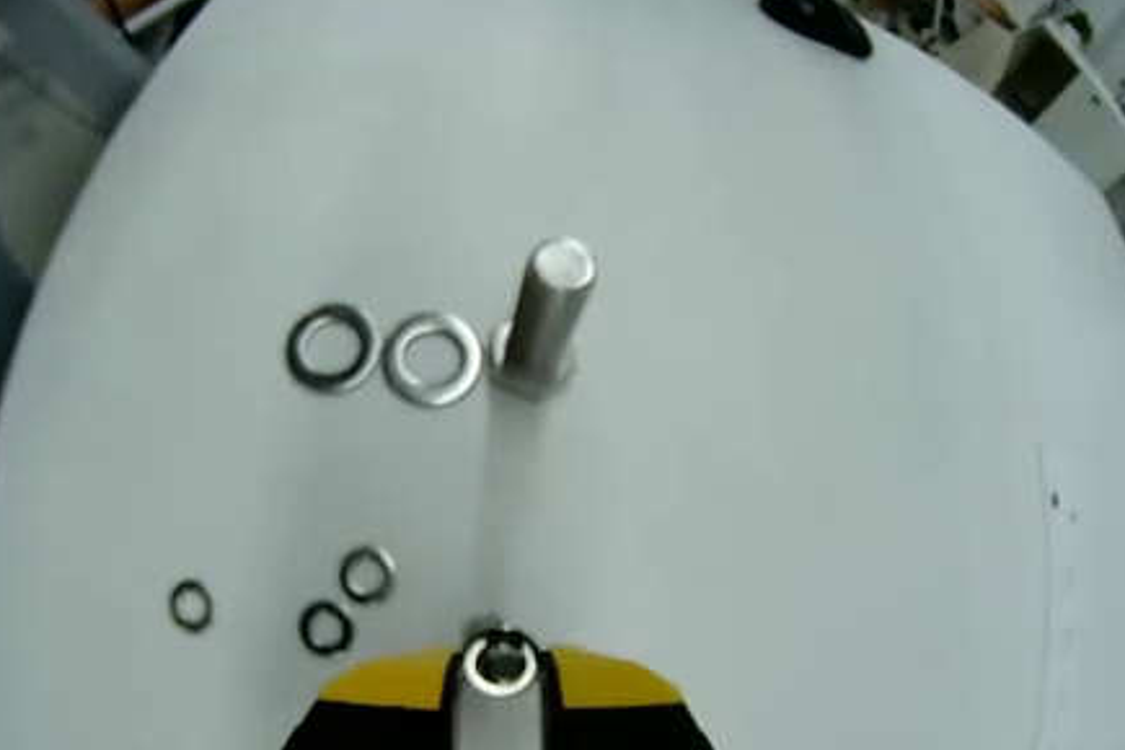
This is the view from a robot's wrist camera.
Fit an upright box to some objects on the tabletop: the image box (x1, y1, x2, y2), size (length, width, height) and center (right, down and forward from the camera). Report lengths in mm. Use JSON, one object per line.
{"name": "silver metal bolt", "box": [489, 238, 597, 401], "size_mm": [28, 22, 66], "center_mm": [-7, -13, 168]}

